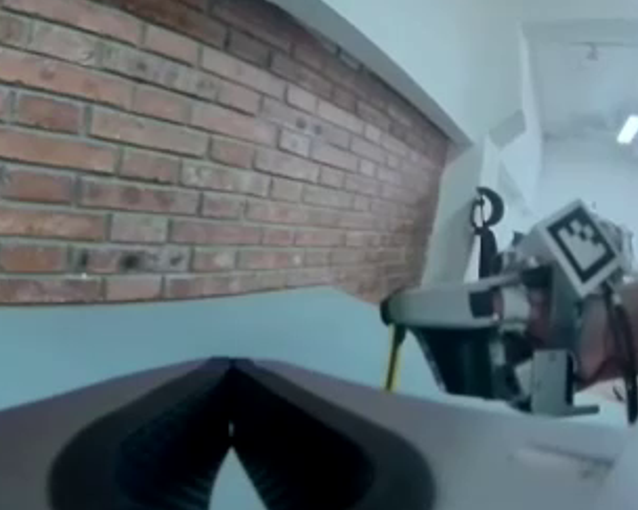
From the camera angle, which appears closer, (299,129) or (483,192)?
(299,129)

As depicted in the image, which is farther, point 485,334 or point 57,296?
point 57,296

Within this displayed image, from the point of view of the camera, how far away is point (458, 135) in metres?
1.39

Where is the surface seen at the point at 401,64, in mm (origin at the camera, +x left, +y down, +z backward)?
(-250, -504, -796)

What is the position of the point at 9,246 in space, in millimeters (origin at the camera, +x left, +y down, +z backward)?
(444, 4, -326)

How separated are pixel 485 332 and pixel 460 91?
1.28 metres

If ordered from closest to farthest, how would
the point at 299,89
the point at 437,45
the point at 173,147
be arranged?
the point at 173,147, the point at 299,89, the point at 437,45

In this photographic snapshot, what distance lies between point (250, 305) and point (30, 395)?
0.47 m

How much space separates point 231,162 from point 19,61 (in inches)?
16.74

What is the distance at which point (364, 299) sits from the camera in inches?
48.81

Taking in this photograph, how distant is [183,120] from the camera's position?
0.50 metres

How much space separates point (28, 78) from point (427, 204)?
154.4 cm

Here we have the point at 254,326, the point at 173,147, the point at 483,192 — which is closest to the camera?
the point at 173,147

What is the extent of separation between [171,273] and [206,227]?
0.383 feet

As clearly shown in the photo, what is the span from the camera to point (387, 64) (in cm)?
78.4

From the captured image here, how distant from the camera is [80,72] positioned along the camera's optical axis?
13.24 inches

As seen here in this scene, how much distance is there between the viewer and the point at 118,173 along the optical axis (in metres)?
0.43

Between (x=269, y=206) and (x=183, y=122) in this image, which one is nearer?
(x=183, y=122)

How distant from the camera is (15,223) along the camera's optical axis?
32.6 centimetres

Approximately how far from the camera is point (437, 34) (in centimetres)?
95.9

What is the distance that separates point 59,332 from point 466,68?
163.1 centimetres

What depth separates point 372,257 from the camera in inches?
47.17

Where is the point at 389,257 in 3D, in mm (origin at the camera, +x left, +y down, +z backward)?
(-281, 10, -1319)
